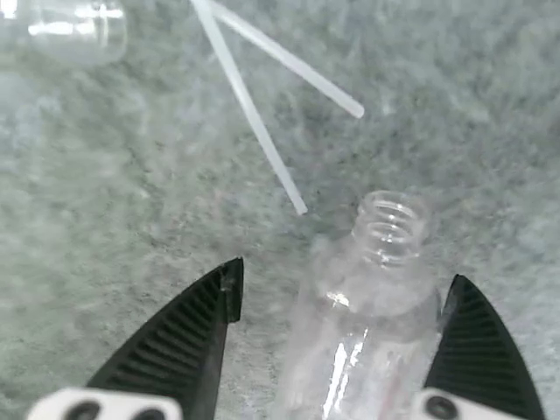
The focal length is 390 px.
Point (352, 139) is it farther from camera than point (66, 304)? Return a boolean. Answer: False
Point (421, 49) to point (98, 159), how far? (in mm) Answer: 105 millimeters
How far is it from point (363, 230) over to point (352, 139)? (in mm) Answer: 32 millimeters
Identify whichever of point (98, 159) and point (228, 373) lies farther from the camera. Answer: Point (228, 373)
